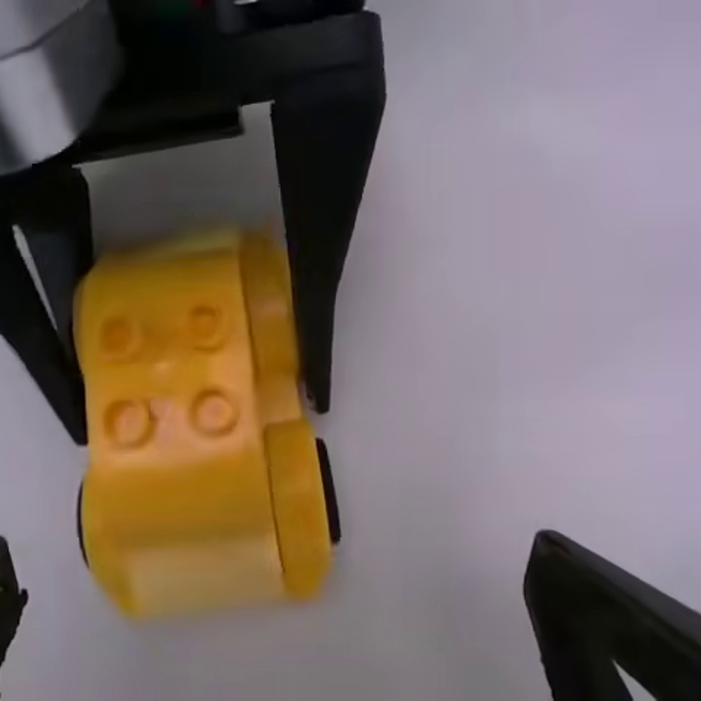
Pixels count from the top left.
End to end, the yellow car spans about 8.2 centimeters.
The range from the camera to the yellow car is 11.0 centimeters.
The real width of the yellow car is roughly 4.9 centimeters.
